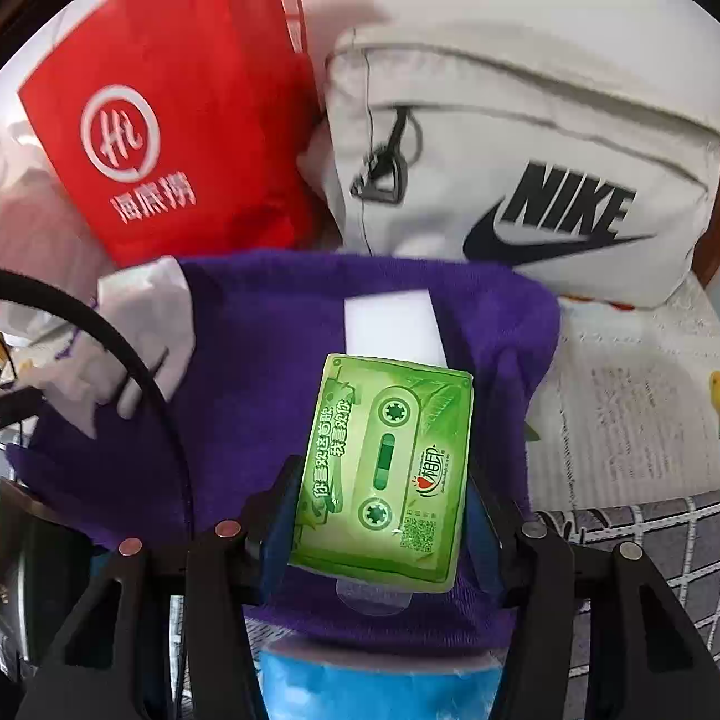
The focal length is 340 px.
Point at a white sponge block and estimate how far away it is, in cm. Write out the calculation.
Position in the image: (391, 324)
Opposite edges: (345, 328), (437, 328)
Size in pixels = 437 - 345 = 92 px
Real size: about 5.0 cm
Depth = focal length * real size / size in pixels = 340 * 5.0 / 92 = 18.5 cm
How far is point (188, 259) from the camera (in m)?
0.228
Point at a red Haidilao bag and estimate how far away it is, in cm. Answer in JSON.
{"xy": [169, 144], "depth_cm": 15.7}
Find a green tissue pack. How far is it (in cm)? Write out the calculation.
Position in the image: (385, 471)
Opposite edges: (305, 460), (465, 484)
Size in pixels = sqrt((465 - 305)^2 + (484 - 460)^2) = 162 px
Real size: about 5.1 cm
Depth = focal length * real size / size in pixels = 340 * 5.1 / 162 = 10.7 cm
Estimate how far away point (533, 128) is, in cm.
14.4
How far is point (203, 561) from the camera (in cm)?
6.1
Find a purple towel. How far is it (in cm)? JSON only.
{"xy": [263, 360], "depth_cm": 21.1}
